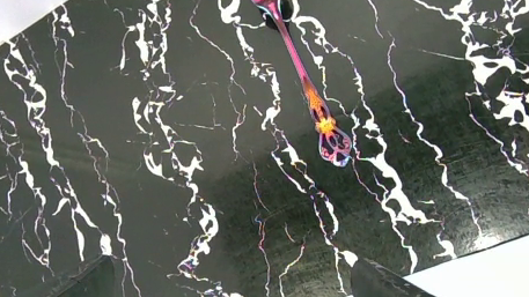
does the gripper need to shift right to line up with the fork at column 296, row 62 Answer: Yep.
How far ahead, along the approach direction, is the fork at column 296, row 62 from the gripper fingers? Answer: 24.8 centimeters.
